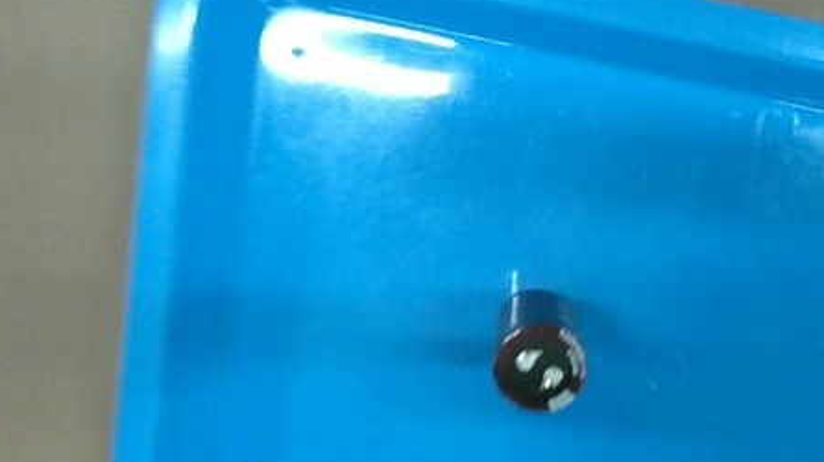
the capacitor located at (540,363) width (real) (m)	0.027
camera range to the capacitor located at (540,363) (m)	0.228
